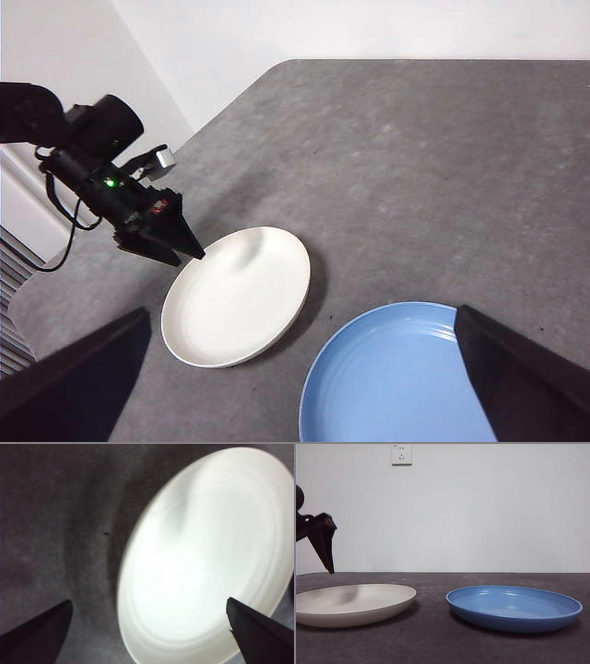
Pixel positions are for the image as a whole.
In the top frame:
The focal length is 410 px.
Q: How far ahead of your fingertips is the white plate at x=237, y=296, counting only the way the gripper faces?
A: 13.7 in
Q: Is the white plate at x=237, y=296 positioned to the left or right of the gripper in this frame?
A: left
